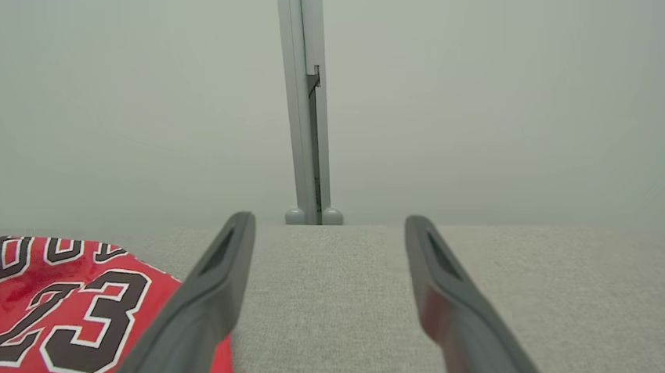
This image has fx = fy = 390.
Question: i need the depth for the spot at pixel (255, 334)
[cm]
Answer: About 26 cm from the camera.

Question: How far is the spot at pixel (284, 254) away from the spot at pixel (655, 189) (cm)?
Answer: Straight line: 67 cm.

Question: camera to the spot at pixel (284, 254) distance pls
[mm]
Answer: 368 mm.

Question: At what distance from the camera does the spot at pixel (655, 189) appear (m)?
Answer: I'd estimate 0.65 m.

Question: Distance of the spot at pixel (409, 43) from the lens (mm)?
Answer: 604 mm from the camera.

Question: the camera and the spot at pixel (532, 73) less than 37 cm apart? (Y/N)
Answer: N.

